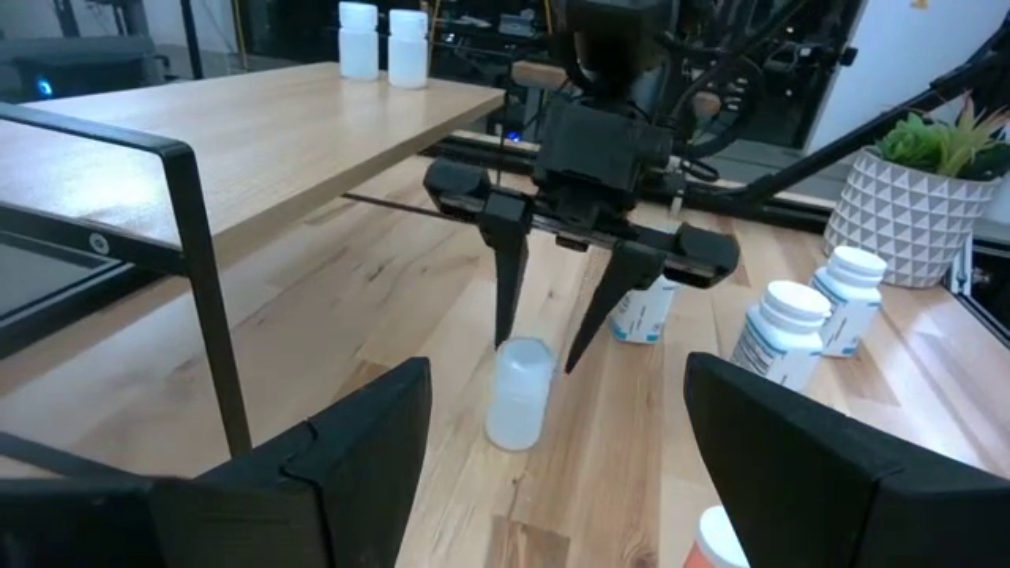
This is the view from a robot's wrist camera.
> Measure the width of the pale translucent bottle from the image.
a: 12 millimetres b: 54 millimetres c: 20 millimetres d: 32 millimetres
d
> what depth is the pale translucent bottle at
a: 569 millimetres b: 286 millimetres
b
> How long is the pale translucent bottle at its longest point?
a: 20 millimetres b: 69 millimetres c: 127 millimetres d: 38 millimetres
b
